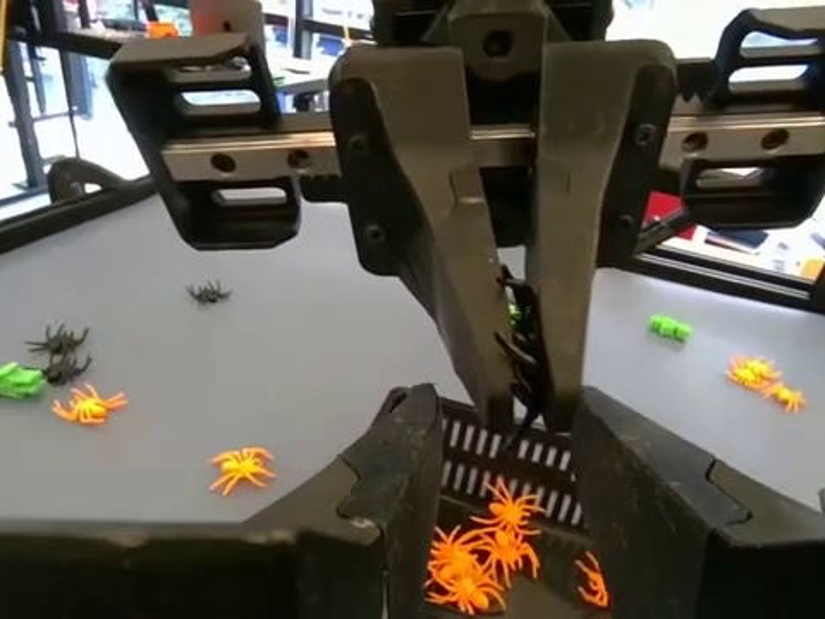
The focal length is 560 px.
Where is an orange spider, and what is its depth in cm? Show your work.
Position in the image: (91, 406)
Edges: (54, 404), (124, 404)
Size in the image = 124 - 54 = 70 px
Physical size ≈ 3.7 cm
Distance from the camera = focal length * physical size / size in the image = 560 * 3.7 / 70 = 29.6 cm
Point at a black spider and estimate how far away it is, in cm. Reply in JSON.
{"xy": [61, 343], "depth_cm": 35.2}
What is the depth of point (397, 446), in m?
0.077
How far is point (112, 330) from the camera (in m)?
0.375
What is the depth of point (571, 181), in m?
0.110
